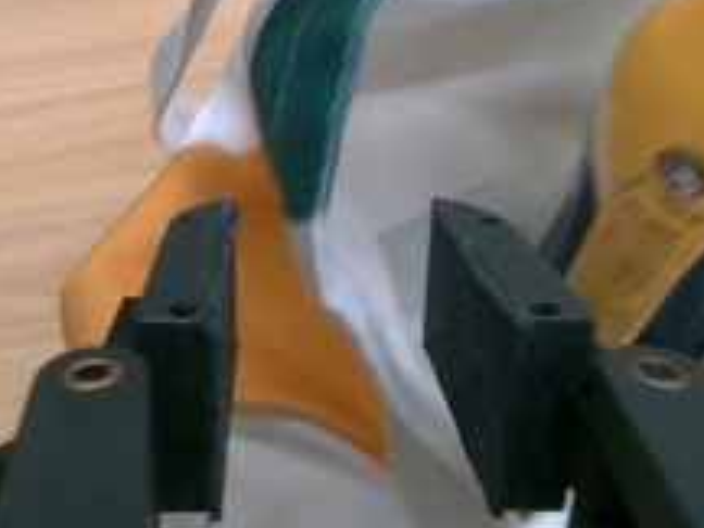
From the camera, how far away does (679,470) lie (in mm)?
61

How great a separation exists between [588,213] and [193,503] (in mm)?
128

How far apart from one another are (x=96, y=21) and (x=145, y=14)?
0.081 ft

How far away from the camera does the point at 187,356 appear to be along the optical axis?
0.076 m

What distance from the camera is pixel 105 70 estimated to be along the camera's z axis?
0.313 metres

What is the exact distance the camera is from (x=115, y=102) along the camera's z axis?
0.300 meters

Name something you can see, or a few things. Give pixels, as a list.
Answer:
- green-trimmed strap [337,57]

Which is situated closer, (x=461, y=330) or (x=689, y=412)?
(x=689, y=412)

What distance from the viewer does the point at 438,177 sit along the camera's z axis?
0.863ft

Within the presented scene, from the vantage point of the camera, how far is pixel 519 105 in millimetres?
257

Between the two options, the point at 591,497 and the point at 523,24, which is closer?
the point at 591,497

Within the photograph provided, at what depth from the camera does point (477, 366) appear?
0.292 feet

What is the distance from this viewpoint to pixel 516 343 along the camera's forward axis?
7.8 centimetres

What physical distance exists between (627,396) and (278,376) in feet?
0.470

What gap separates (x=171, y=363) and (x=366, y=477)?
0.146 m

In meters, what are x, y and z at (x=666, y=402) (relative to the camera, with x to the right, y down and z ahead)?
(0.028, 0.012, 0.069)

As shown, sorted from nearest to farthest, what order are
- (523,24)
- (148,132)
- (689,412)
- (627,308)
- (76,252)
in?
(689,412) < (627,308) < (523,24) < (76,252) < (148,132)

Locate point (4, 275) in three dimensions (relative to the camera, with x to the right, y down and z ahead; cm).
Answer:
(-12.6, 0.4, 24.3)
